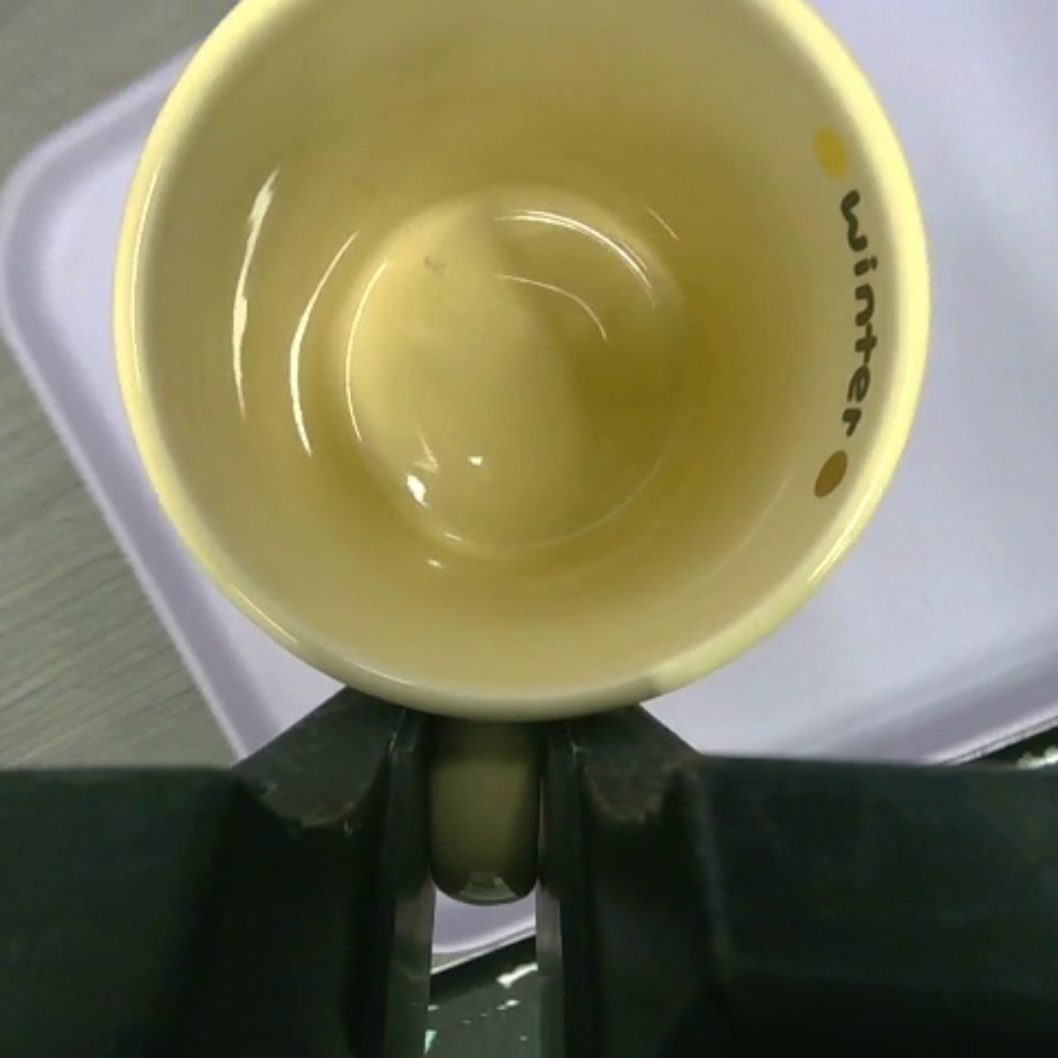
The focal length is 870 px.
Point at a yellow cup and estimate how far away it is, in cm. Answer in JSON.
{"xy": [525, 303], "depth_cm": 14.1}
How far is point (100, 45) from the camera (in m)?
0.203
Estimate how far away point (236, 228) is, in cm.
10.6
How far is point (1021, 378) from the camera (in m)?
0.196
